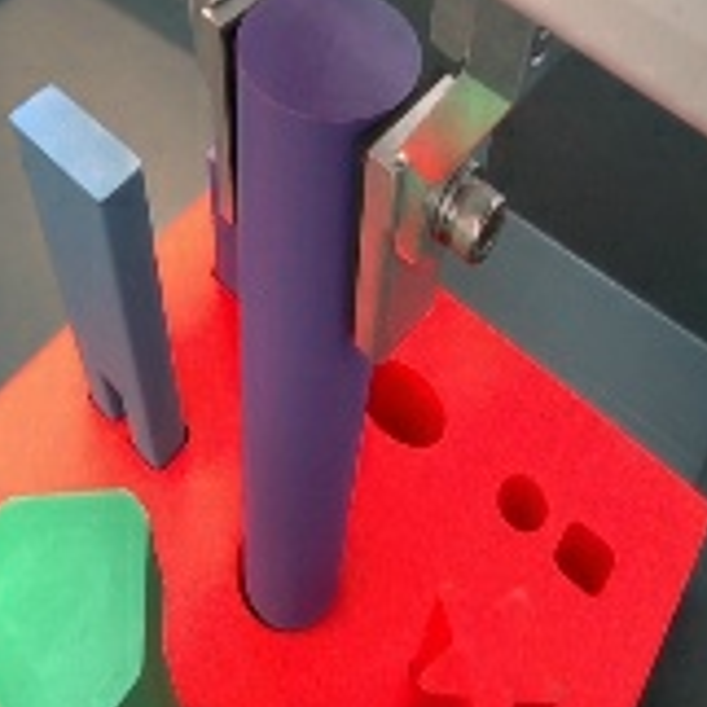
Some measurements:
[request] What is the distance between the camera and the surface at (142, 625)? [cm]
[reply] 12.0 cm
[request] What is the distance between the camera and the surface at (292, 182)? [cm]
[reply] 12.0 cm
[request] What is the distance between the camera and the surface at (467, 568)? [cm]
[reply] 24.0 cm
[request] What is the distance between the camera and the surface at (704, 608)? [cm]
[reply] 27.5 cm
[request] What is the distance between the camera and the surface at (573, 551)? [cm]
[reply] 26.2 cm
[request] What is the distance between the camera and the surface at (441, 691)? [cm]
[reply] 16.8 cm
